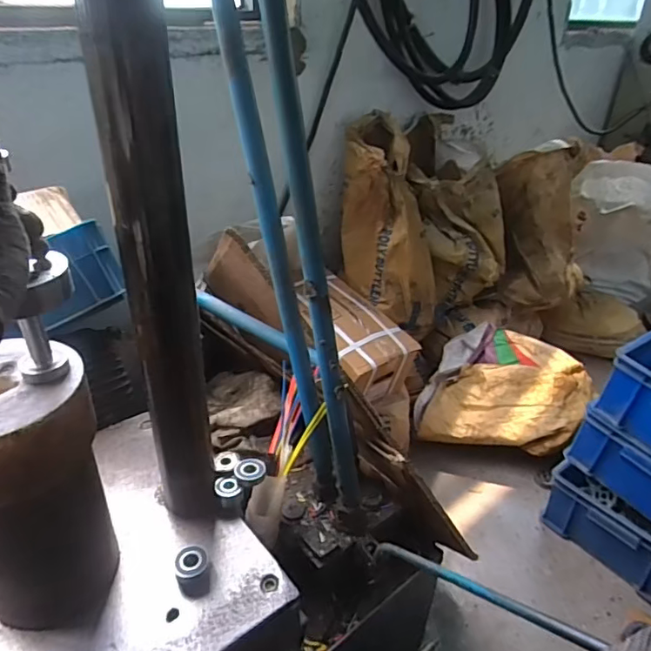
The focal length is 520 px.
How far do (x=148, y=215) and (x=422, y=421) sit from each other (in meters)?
1.084

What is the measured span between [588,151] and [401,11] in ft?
3.634

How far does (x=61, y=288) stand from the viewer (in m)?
0.435

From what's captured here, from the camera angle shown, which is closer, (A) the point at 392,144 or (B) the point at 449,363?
(A) the point at 392,144

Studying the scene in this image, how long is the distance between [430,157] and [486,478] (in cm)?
93.0

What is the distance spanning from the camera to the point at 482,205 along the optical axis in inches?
57.63

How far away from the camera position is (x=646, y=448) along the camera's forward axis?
99.0 centimetres

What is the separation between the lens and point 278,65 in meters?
0.501

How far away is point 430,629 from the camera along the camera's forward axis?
1.005 meters

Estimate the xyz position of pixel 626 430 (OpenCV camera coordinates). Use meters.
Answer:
(0.581, 0.203, 1.014)

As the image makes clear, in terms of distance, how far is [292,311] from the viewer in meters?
0.664

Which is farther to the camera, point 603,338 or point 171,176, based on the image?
point 603,338

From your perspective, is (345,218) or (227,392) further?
(345,218)

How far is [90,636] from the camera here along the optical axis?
53.1cm

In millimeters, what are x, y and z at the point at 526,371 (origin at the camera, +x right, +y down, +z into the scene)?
(542, 123, 1412)

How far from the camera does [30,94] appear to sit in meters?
0.889

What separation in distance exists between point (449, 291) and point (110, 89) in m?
1.282

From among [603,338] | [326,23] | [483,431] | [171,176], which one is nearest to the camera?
[171,176]

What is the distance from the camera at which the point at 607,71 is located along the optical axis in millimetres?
2265

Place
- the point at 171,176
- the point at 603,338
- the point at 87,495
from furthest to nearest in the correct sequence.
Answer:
1. the point at 603,338
2. the point at 87,495
3. the point at 171,176

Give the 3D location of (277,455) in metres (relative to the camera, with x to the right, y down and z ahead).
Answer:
(-0.067, 0.180, 0.726)

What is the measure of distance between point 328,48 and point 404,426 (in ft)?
3.020

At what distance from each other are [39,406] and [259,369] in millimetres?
671
